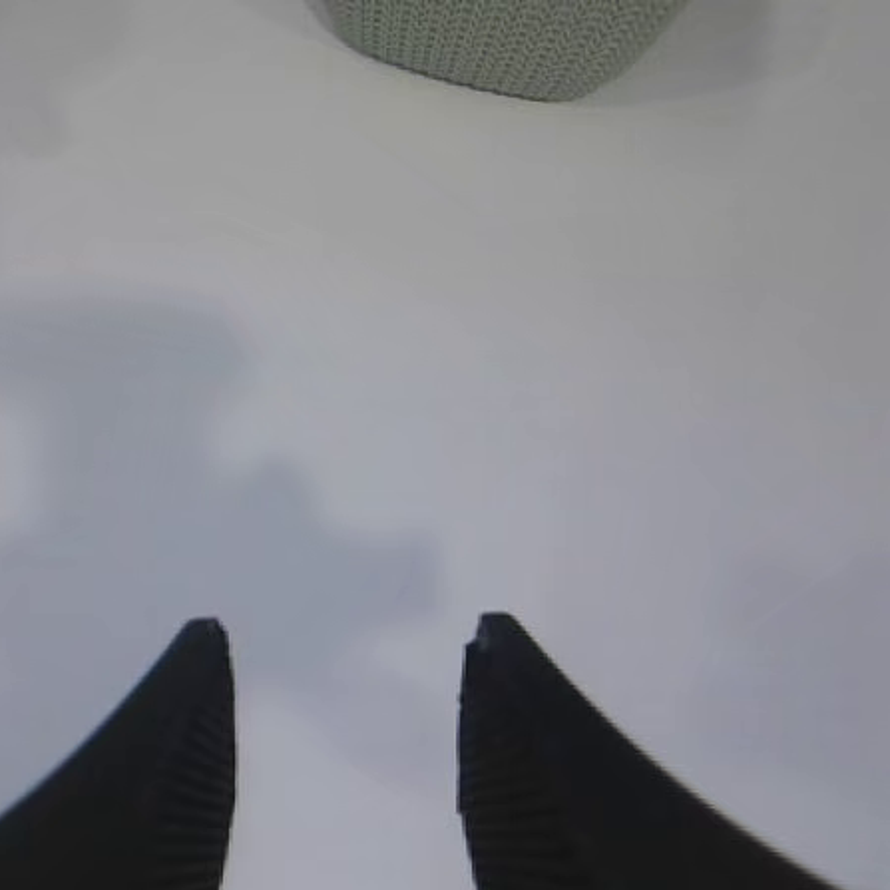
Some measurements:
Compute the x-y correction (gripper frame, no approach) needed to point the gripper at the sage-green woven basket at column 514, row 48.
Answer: Right: 68 millimeters, up: 55 millimeters
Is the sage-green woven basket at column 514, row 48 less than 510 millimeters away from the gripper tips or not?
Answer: Yes
